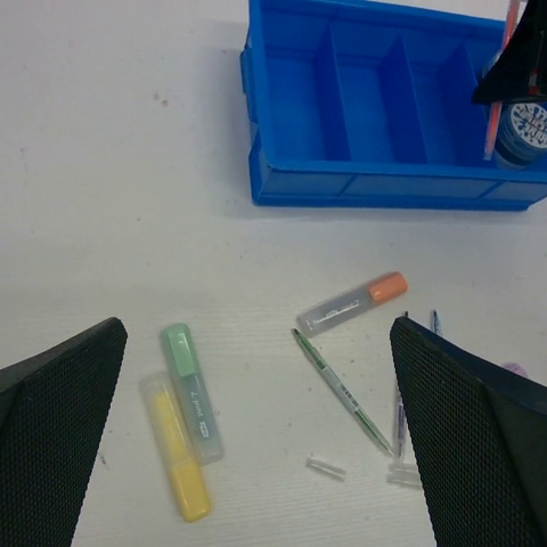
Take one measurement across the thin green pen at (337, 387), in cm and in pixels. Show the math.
Actual size ≈ 14.6 cm
Endpoints: (292, 329), (390, 455)
Size in pixels = √((390 - 292)² + (455 - 329)²) = 160 px
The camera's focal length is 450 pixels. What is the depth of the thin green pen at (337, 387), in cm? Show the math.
Distance from the camera = focal length × actual size / size in pixels = 450 × 14.6 / 160 = 41.1 cm
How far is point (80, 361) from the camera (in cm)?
11.6
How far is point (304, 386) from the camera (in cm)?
40.5
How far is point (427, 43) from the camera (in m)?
0.497
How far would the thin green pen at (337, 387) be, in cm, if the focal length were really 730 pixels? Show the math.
Distance from the camera = focal length × actual size / size in pixels = 730 × 14.6 / 160 = 66.6 cm
